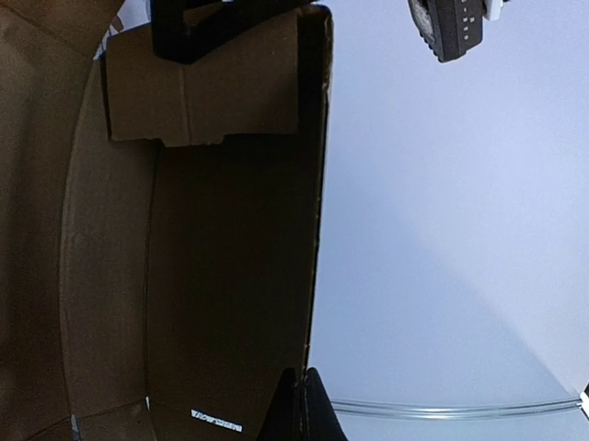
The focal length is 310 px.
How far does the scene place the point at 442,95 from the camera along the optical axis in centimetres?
57.8

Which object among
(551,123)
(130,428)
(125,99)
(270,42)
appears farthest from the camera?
(551,123)

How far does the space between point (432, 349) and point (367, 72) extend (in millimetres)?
670

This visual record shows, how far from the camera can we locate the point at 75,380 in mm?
115

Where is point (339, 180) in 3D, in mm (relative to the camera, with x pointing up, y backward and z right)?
(81, -663, 92)

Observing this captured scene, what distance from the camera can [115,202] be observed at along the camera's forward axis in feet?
0.460

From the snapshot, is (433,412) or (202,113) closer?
(202,113)

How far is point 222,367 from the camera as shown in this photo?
13.9cm

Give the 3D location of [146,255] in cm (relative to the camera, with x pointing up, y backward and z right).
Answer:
(-2.1, -15.9, -8.2)

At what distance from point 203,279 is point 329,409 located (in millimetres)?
95

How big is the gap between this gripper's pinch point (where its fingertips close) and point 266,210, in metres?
0.069

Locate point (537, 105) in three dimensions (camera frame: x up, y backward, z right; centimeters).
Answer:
(25.4, -52.6, 53.9)

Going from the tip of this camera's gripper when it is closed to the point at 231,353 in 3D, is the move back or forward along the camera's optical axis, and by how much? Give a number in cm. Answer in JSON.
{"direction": "forward", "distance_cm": 4.4}

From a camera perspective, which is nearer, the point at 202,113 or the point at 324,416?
the point at 324,416

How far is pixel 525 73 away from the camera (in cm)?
51.8

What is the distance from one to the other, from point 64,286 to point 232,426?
10.9cm

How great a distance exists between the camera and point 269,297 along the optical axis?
0.426 ft

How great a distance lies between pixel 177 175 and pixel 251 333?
0.086 metres

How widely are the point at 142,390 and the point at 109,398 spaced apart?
2.4 cm

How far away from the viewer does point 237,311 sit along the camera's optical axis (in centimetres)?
13.7

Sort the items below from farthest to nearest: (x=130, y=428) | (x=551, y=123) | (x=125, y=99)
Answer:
(x=551, y=123) > (x=130, y=428) > (x=125, y=99)

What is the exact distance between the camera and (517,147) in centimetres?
55.8

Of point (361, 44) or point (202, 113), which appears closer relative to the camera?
point (202, 113)

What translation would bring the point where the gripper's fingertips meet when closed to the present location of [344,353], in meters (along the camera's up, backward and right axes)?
(-0.289, -0.646, 0.122)

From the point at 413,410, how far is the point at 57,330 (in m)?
0.891

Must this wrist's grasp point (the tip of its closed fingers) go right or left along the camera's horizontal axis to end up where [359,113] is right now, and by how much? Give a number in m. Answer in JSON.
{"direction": "right", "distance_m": 0.132}

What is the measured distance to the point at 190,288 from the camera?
148 mm
